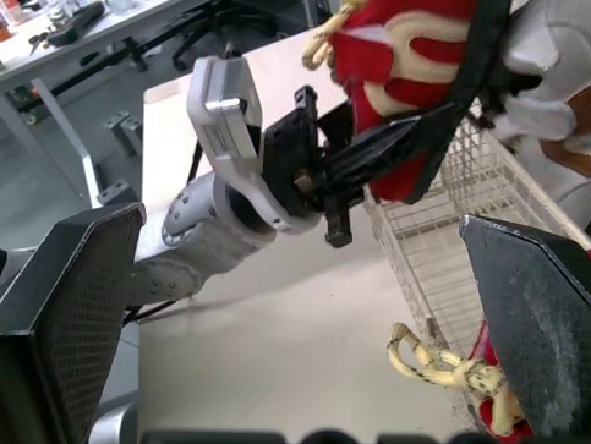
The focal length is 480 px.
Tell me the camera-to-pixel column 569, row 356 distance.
7.1 centimetres

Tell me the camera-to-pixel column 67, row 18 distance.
114.6 centimetres

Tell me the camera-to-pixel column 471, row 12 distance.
18.8 centimetres

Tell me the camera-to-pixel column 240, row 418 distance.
32.8 centimetres

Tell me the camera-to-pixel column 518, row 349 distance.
8.4 centimetres

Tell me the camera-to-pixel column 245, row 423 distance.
32.5 centimetres

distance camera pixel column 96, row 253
7.7 centimetres

